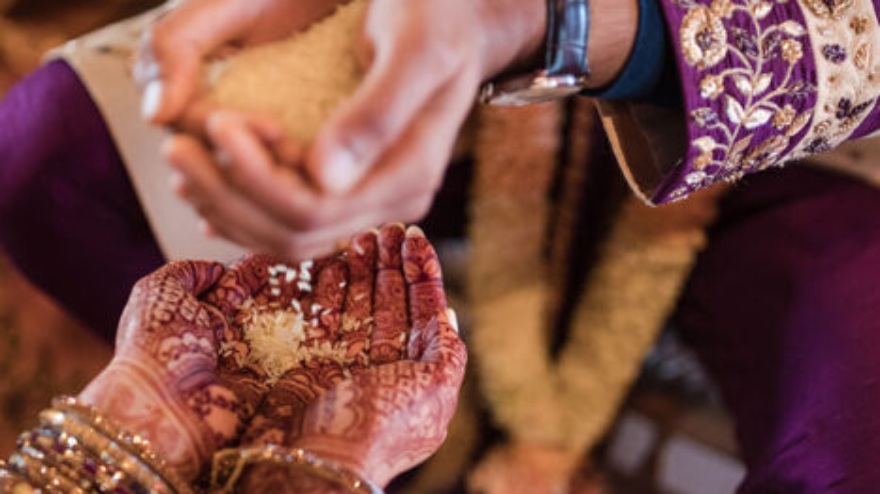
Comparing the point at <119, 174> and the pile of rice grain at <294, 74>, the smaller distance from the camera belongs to the pile of rice grain at <294, 74>.
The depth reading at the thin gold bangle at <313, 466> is 48.1 centimeters.
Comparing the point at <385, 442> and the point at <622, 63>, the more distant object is the point at <622, 63>.
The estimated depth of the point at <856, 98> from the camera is 60.2 centimeters.
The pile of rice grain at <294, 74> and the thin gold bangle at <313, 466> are 16.2 centimeters apart.
